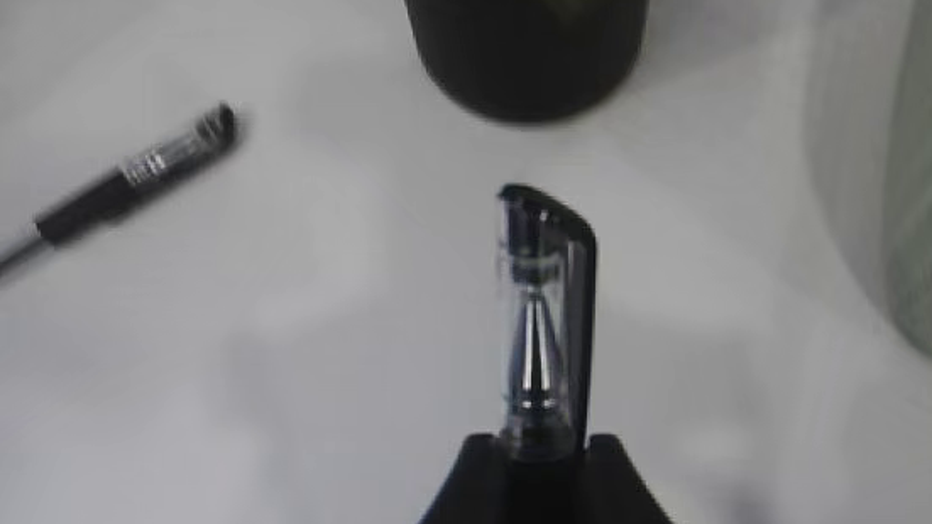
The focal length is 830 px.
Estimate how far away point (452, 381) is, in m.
0.25
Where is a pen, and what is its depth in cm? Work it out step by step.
Position in the image: (153, 173)
Endpoints: (104, 174), (129, 214)
Span in pixels = sqrt((129 - 104)**2 + (214 - 174)**2) = 47 px
True span ~ 1.4 cm
Distance from the camera = focal length * true span / span in pixels = 830 * 1.4 / 47 = 24.7 cm
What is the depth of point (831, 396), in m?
0.25
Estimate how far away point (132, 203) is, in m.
0.27
